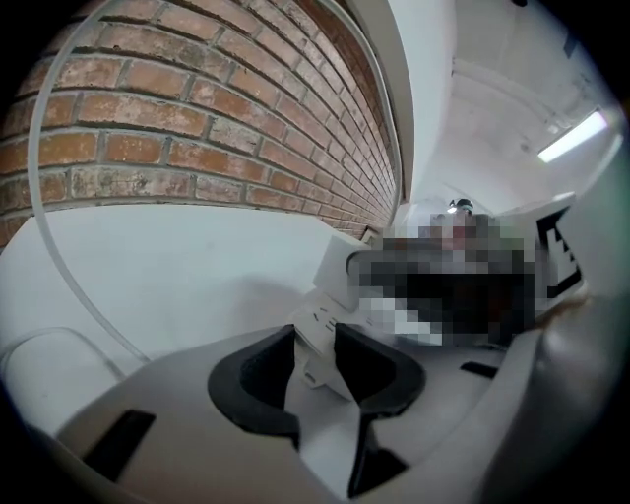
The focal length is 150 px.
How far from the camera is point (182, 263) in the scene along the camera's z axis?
0.149 meters

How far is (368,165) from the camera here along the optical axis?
76.9 centimetres

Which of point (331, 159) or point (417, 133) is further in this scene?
point (417, 133)

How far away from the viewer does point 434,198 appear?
263.2 cm

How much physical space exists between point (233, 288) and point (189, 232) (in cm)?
13.1

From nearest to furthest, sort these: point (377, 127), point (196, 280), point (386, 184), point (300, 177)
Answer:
1. point (196, 280)
2. point (300, 177)
3. point (377, 127)
4. point (386, 184)

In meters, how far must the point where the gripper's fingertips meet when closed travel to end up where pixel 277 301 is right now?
0.095

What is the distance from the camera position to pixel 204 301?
0.430ft

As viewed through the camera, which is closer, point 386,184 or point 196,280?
point 196,280

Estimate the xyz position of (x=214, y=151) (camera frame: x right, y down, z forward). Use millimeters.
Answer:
(-204, -205, 231)

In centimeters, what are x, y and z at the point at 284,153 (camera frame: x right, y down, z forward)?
(-8.2, -27.3, 35.9)

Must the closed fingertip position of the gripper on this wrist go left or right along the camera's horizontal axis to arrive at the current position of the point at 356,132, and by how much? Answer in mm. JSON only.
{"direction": "right", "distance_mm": 169}

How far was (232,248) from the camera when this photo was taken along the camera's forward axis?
223mm

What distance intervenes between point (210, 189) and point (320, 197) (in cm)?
42.8

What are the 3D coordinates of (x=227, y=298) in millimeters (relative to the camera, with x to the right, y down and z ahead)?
(-99, 53, 150)

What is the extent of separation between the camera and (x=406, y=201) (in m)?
2.494

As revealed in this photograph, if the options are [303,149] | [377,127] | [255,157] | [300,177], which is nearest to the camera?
[255,157]

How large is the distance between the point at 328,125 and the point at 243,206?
37.6 centimetres

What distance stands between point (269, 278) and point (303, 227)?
0.271 m

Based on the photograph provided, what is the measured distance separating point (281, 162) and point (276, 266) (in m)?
0.303

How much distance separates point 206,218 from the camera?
0.250m

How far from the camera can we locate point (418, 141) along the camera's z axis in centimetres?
77.5

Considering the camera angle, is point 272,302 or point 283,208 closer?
point 272,302

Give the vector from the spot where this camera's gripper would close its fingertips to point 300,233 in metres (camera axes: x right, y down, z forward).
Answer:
(-0.047, -0.105, 0.292)

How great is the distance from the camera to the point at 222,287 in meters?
0.158

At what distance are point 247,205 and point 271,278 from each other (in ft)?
0.843
